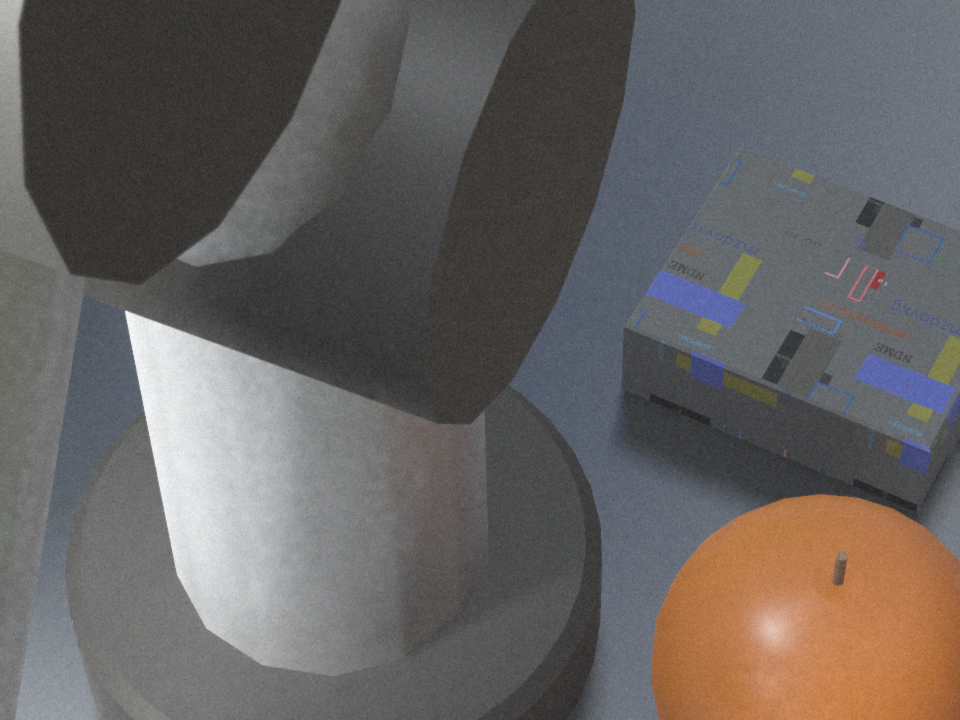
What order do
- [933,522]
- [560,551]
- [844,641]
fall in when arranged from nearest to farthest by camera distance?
1. [844,641]
2. [560,551]
3. [933,522]

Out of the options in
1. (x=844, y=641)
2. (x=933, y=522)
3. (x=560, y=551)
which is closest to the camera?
(x=844, y=641)

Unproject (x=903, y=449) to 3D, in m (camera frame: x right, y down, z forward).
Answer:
(0.106, 0.022, 0.673)

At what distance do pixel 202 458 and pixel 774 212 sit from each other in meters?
0.21

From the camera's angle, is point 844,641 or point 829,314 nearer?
point 844,641

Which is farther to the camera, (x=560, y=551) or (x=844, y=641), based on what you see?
(x=560, y=551)

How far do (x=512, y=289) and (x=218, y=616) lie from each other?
14.3 centimetres

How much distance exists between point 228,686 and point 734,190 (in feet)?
0.66

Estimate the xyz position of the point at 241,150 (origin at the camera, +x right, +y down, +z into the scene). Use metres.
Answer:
(-0.033, -0.029, 0.369)

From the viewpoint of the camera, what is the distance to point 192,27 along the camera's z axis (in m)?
0.34

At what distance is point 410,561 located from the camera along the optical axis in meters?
0.60

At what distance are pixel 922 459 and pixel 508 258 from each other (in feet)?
0.65

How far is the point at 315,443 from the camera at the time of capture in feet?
1.81

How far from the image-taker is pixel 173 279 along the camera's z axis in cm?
49.6

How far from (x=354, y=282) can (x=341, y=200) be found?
1.5 cm

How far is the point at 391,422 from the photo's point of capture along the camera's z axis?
1.817 feet

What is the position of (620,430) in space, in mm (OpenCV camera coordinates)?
(37, 19, 709)

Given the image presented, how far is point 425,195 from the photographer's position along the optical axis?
1.531 ft

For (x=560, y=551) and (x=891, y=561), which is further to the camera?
(x=560, y=551)

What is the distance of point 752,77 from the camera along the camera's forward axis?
785 millimetres

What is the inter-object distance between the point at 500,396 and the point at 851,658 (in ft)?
0.42

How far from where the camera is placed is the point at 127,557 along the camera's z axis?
64.5cm

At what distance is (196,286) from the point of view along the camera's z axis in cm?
49.5
